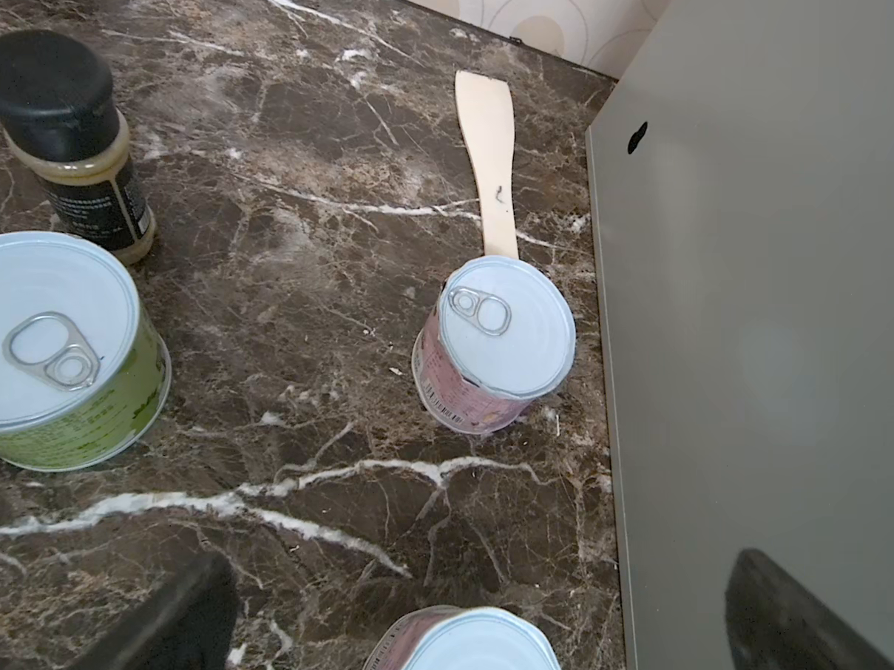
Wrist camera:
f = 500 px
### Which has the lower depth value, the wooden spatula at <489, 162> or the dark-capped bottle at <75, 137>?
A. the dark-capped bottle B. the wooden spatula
A

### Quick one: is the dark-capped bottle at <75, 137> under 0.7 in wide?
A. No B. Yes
A

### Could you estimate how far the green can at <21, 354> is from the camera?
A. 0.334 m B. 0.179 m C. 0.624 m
B

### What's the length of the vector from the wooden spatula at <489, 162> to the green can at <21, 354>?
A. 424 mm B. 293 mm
B

